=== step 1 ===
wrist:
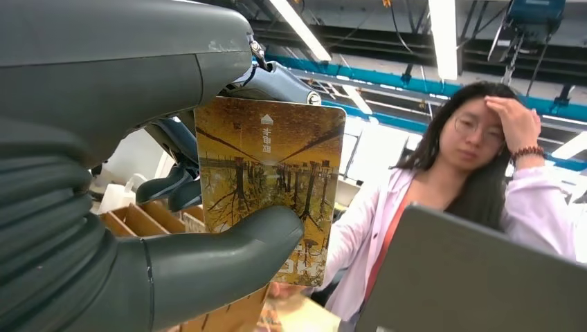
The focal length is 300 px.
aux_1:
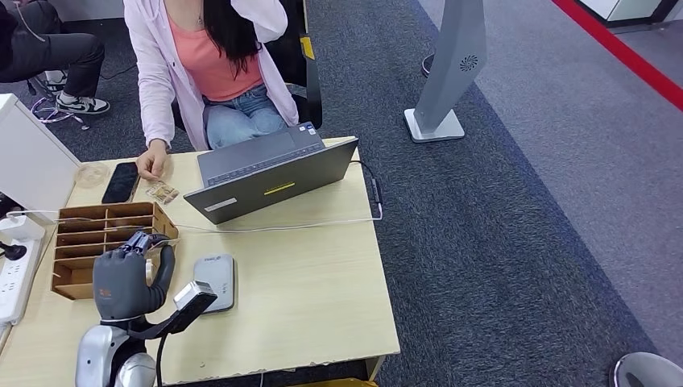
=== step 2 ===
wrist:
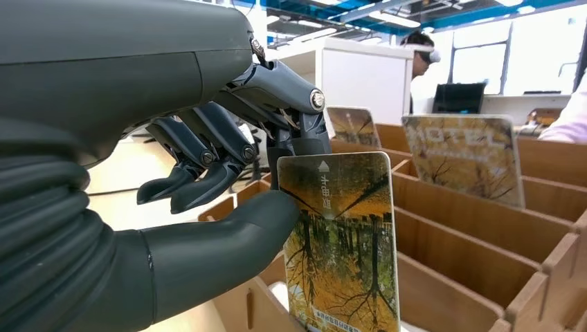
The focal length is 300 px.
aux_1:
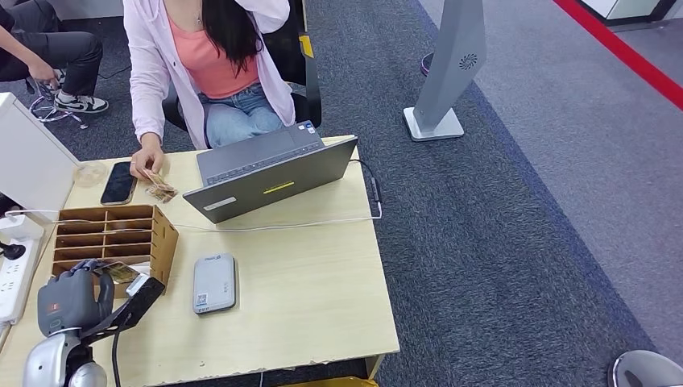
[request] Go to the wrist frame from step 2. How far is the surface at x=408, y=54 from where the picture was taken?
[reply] 0.501 m
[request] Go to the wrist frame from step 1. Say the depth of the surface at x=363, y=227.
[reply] 0.784 m
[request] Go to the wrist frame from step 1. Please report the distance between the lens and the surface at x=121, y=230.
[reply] 0.321 m
